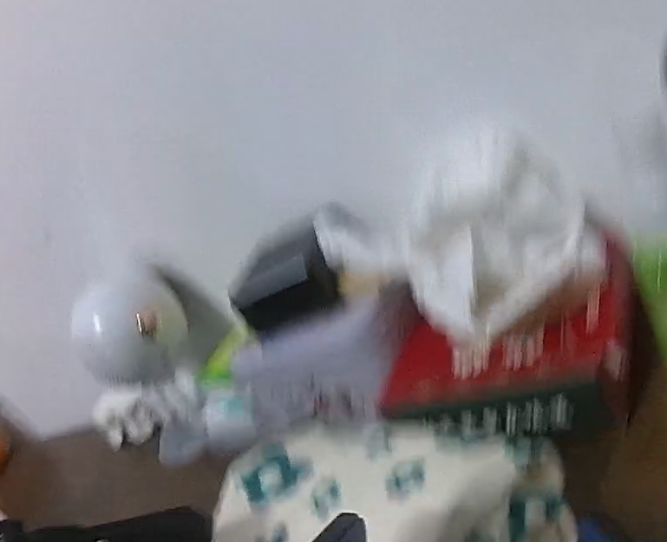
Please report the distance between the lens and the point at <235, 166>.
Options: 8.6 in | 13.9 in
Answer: 13.9 in
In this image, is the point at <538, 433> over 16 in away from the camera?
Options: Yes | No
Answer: No
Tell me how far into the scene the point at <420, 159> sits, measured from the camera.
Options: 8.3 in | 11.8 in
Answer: 11.8 in
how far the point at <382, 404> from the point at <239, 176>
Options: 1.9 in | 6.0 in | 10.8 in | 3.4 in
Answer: 6.0 in
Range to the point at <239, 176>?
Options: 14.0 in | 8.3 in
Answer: 14.0 in
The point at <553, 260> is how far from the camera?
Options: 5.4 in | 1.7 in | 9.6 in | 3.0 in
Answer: 9.6 in
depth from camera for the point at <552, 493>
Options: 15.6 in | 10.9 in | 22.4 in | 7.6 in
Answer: 7.6 in
